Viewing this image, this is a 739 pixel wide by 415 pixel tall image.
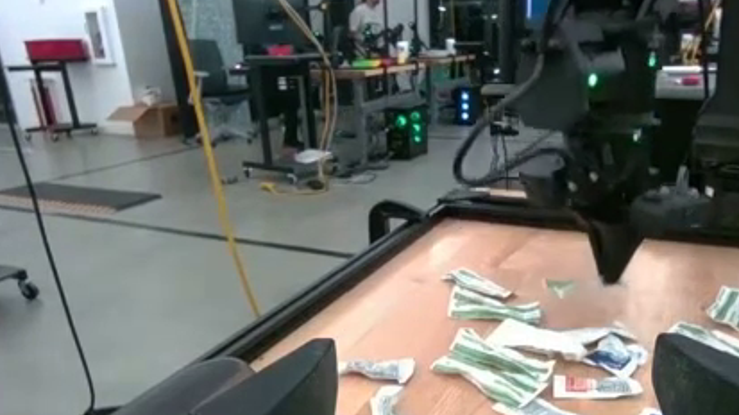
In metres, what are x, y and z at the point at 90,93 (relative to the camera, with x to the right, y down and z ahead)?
(-2.463, -0.998, 5.570)

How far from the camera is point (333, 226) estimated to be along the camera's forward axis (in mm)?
3457

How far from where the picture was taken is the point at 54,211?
3973 millimetres

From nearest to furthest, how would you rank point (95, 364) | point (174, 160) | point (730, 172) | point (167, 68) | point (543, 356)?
point (543, 356), point (730, 172), point (95, 364), point (174, 160), point (167, 68)

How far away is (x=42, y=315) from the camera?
2.565 m

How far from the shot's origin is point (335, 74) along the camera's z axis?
428.5cm

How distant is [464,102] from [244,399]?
17.927 ft

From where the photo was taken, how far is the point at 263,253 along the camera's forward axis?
3110mm

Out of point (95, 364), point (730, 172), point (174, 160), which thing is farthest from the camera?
point (174, 160)

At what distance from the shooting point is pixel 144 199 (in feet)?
13.379

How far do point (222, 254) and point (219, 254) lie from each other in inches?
0.75

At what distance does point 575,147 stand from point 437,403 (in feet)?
0.720

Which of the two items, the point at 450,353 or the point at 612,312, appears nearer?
the point at 450,353

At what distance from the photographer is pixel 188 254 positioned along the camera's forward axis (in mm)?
3117

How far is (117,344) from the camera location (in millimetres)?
2243

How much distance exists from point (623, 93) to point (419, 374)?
260 mm

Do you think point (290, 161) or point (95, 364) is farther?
point (290, 161)

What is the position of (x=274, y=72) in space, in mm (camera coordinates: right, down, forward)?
(-691, -1002, 4545)

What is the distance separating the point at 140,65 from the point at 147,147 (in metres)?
0.714

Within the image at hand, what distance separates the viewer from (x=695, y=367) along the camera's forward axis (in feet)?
0.276

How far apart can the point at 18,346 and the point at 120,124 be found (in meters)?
3.597

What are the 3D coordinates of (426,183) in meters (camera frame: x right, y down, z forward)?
(0.435, -0.175, 4.312)

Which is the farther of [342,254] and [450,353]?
[342,254]
